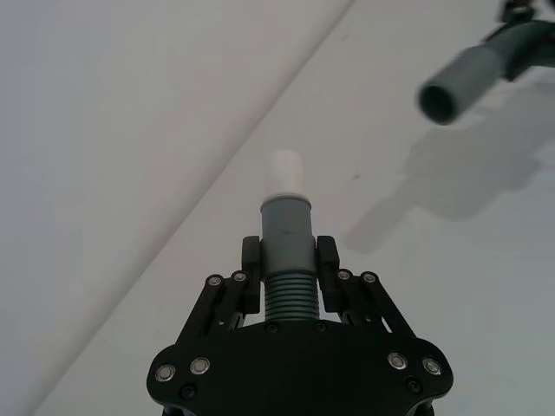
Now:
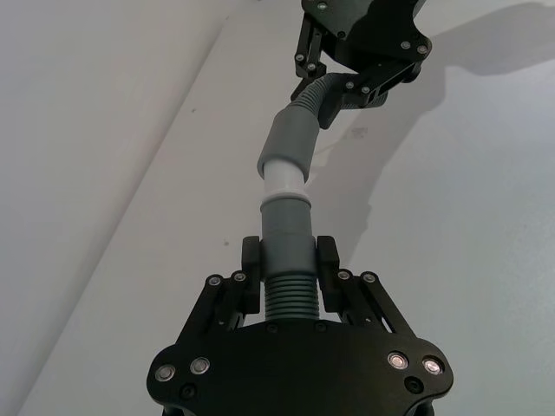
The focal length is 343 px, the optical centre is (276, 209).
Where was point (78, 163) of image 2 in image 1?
[228, 78]
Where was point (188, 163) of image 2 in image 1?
[330, 97]
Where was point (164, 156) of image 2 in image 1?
[305, 86]
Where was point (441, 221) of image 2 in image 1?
out of view
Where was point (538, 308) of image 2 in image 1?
out of view
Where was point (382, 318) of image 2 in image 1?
on the gripper
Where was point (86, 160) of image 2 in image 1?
[235, 77]
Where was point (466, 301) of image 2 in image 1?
out of view
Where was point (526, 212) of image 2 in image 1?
out of view
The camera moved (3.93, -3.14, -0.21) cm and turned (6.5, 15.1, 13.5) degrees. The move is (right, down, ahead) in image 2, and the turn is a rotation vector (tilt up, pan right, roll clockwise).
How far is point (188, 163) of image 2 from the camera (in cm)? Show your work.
In image 1: (330, 97)
Lens distortion: small
Without the rotation = (330, 97) rotated by (-6.5, -15.1, -13.5) degrees = (217, 140)
Parallax in x = 217 − 188 = 29 px
Pixels from centre = 217 − 276 = -59 px
Depth = (focal length × move right − pixels from centre × move ahead) ÷ parallax = (343 × 3.93 − (-59) × (-0.21)) ÷ 29 = (1347.99 − 12.39) ÷ 29 = 1335.6 ÷ 29 = 46.1 cm
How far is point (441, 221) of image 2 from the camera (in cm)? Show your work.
In image 1: out of view, so can't triangulate
Depth by eye ≈ 29.9 cm
